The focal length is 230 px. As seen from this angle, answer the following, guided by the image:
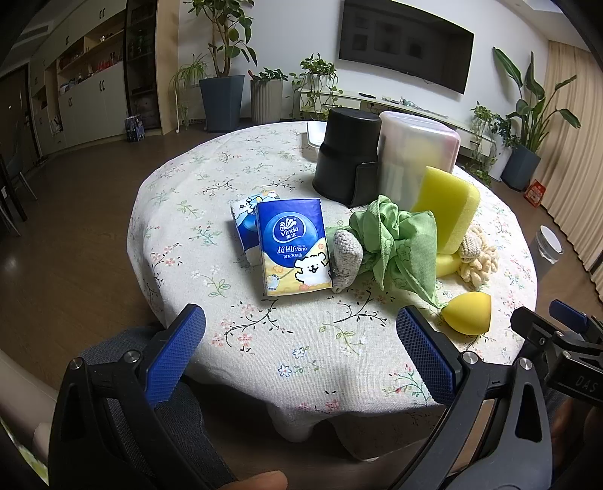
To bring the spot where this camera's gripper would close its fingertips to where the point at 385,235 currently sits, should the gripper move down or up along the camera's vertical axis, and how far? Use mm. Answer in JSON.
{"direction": "up", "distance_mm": 39}

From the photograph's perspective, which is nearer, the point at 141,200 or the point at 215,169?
the point at 141,200

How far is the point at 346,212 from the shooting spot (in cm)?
29.6

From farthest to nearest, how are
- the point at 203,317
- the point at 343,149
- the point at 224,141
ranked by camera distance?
the point at 224,141, the point at 343,149, the point at 203,317

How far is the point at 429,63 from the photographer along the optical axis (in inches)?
58.61

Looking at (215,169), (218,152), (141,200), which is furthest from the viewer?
(218,152)

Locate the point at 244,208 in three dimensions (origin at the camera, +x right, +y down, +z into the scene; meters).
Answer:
(-0.059, -0.035, 0.239)

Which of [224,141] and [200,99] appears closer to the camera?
[224,141]

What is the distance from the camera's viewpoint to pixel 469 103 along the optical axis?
5.414 feet

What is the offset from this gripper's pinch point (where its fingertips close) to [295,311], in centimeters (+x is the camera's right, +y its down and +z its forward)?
(-0.4, 2.3, 5.7)

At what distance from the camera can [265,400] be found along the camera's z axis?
0.450 feet

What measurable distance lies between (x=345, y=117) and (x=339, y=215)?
0.12m

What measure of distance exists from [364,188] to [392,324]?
18.0 cm

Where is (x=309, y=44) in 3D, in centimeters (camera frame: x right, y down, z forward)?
(9.1, -181.0, 157.3)

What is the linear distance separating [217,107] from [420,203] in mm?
2093

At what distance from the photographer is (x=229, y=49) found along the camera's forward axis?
1.41 meters

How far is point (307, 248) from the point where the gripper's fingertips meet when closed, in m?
0.06

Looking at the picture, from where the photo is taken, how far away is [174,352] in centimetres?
7.5

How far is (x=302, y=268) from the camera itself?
181mm

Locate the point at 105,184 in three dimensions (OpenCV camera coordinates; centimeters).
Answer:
(-145.2, -42.2, 124.4)

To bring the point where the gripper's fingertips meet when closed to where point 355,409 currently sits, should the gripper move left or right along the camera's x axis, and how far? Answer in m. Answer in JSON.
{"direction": "right", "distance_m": 0.038}

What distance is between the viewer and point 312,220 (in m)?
0.19

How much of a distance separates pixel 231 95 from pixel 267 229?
200.3cm

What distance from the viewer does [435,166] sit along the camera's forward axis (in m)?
0.25

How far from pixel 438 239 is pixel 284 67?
89.14 inches

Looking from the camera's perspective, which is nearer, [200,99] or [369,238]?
[369,238]

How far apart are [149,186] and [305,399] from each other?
38.6cm
